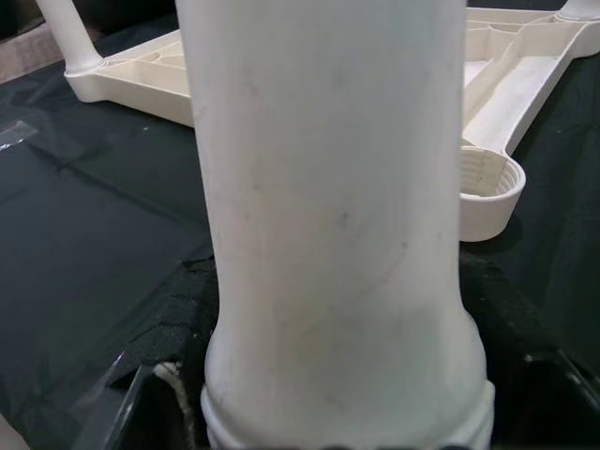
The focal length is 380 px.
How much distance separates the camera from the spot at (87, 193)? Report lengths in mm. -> 334 mm
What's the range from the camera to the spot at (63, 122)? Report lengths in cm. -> 45.3 cm
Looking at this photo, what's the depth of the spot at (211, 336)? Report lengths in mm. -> 68 mm
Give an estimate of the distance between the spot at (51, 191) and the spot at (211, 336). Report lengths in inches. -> 13.8 in
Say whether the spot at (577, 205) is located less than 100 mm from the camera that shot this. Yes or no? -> No
